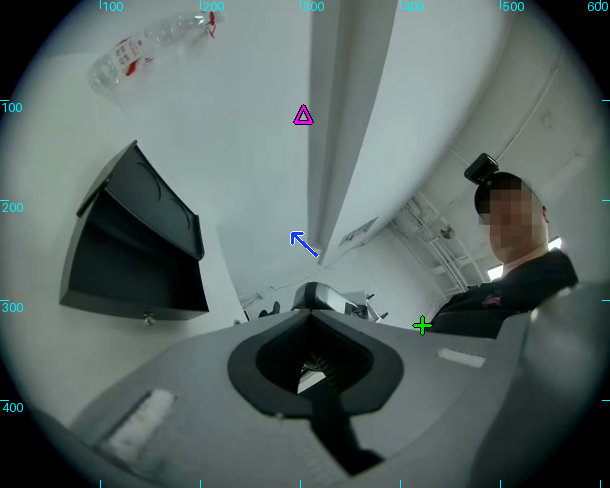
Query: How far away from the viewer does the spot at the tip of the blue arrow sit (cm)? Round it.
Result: ~114 cm
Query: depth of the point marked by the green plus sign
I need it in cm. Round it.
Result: ~175 cm
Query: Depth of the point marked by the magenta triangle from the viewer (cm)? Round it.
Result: ~42 cm
